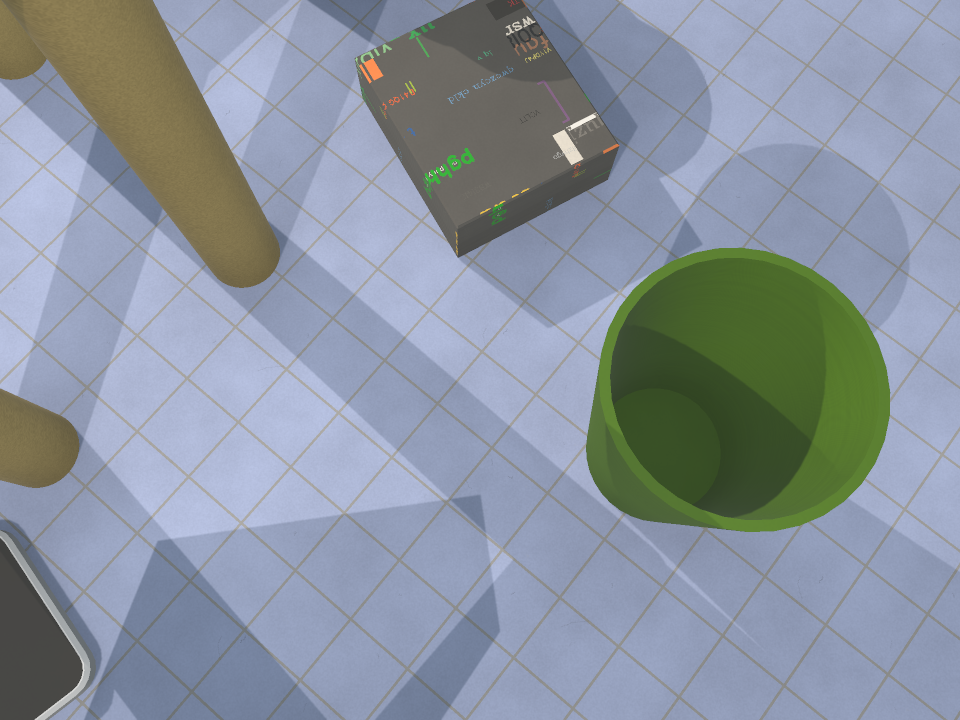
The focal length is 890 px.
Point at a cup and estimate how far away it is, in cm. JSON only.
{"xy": [736, 395], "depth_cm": 31.7}
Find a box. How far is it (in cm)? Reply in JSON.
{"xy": [485, 120], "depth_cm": 34.6}
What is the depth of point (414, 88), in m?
0.349
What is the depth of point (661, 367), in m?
0.325
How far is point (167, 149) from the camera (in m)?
0.251
